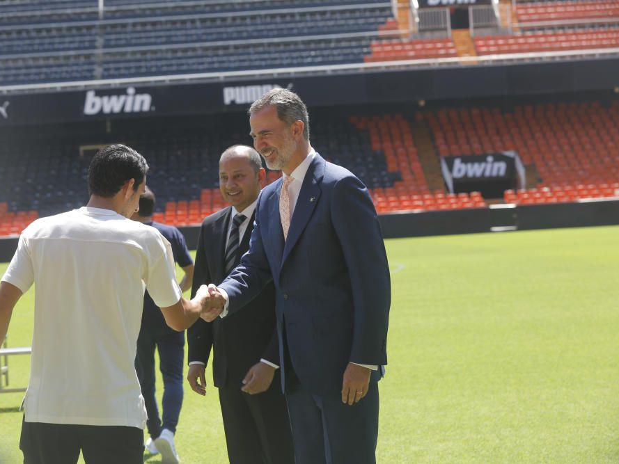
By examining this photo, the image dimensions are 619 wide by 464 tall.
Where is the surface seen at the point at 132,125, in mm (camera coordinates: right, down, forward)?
(-6815, -4105, 30467)

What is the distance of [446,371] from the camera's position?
7.50 metres

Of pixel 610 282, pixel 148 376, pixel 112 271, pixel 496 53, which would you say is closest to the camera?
pixel 112 271

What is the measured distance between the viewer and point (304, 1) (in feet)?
116

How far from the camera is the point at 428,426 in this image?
5.76 metres

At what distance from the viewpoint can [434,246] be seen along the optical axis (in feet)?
70.0

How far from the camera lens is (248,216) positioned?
13.4 ft

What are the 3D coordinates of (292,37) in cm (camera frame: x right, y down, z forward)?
(-70, -810, 3296)

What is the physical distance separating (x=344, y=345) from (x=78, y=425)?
3.45ft

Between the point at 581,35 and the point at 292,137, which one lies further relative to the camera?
the point at 581,35

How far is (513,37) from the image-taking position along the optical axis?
3325cm

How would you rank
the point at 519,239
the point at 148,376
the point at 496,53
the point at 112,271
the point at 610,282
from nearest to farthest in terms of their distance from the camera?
1. the point at 112,271
2. the point at 148,376
3. the point at 610,282
4. the point at 519,239
5. the point at 496,53

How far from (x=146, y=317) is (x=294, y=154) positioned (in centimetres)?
246

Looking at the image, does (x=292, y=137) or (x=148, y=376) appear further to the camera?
(x=148, y=376)

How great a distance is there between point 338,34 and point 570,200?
11995 millimetres

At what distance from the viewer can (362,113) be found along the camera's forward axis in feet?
108

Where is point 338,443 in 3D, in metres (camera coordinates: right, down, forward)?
(0.11, 0.83, 3.11)

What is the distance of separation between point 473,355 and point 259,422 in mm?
4769

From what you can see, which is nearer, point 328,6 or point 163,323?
point 163,323

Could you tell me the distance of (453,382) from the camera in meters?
7.02

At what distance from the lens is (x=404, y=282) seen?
1430 cm

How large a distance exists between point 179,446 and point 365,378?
114 inches

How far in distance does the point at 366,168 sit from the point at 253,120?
2748cm
